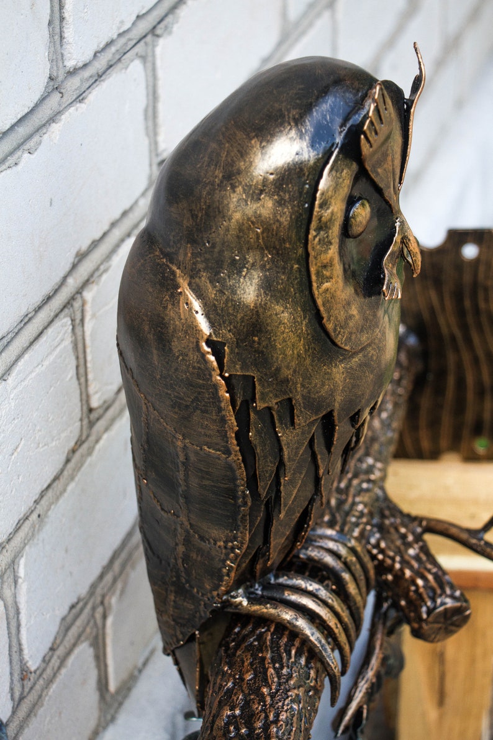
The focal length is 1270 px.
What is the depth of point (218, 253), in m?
0.66
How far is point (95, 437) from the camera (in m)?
0.95
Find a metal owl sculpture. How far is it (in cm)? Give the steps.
Location: (267, 355)
Edge pixels: (200, 702), (298, 60)
Size in pixels = √((298 - 200)² + (702 - 60)²) = 649 px
Real size ≈ 35.0 cm
Depth = focal length × real size / size in pixels = 1270 × 35.0 / 649 = 68.5 cm
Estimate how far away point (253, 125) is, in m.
0.66
